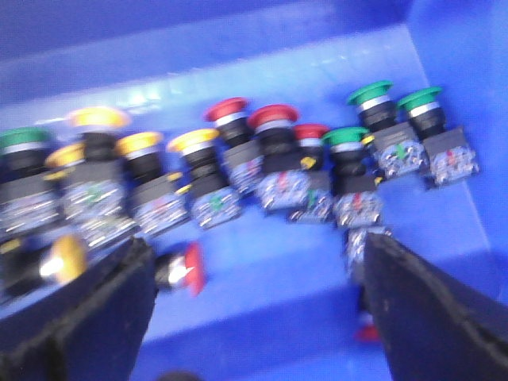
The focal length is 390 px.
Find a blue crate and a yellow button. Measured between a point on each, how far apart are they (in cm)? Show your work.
Blue crate: at (272, 317), depth: about 30.6 cm
Yellow button: at (198, 136), depth: about 30.5 cm
Difference across the image: about 15.2 cm
Depth difference = 30.6 - 30.5 = 0.1 cm
Distance = sqrt(difference across the image^2 + depth difference^2) = sqrt(15.2^2 + 0.1^2) = 15.2 cm
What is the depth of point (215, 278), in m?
0.311
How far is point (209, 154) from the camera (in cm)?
30.5
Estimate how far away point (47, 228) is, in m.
0.289
